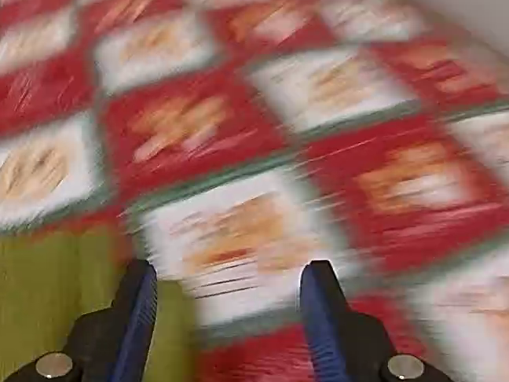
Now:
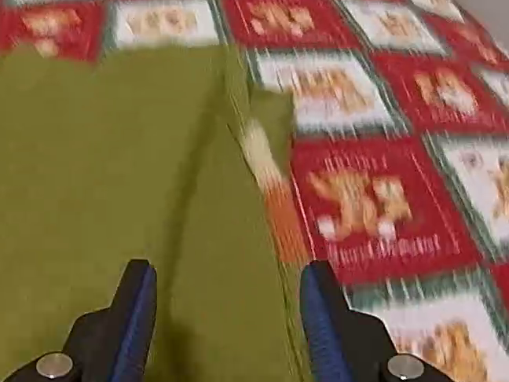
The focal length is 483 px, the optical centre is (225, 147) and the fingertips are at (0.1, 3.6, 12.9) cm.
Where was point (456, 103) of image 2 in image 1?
[424, 195]
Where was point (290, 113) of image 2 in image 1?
[187, 307]
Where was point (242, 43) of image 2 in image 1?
[124, 185]
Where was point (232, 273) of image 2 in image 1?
out of view
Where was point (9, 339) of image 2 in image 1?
out of view
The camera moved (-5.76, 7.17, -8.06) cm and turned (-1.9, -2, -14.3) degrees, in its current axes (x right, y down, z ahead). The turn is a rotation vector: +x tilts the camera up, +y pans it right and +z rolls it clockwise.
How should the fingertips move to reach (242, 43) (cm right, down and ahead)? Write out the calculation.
Match in image 1: (124, 185)
Lens distortion: small
Without the rotation = (124, 185) rotated by (1.9, 2, 14.3) degrees = (137, 145)
Shift in x = 137 − 242 = -105 px
Pixels from centre = 137 − 225 = -88 px
Depth = (focal length × move right − pixels from centre × move ahead) / shift = (483 × (-5.76) − (-88) × (-8.06)) / (-105) = (-2782.08 − 709.28) / (-105) = -3491.36 / (-105) = 33.3 cm
Right of the camera ≈ 1.2 cm
Down from the camera ≈ -7.3 cm
From the fingertips = (right, down, depth) − fingertips = (1.2, -7.3, 33.3) − (0.1, 3.6, 12.9) = (1.1, -10.9, 20.4) cm
Between the fingers? no
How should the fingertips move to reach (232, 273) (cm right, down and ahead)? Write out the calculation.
Match in image 1: out of view, so can't triangulate
Depth ≈ 17.6 cm
Right of the camera = (x − centre x) × depth / focal length = (232 − 225) × 17.6 / 483 = 0.3 cm
Down from the camera = (y − centre y) × depth / focal length = (273 − 147) × 17.6 / 483 = 4.6 cm
From the fingertips = (right, down, depth) − fingertips = (0.3, 4.6, 17.6) − (0.1, 3.6, 12.9) = (0.2, 1.0, 4.7) cm
Between the fingers? no
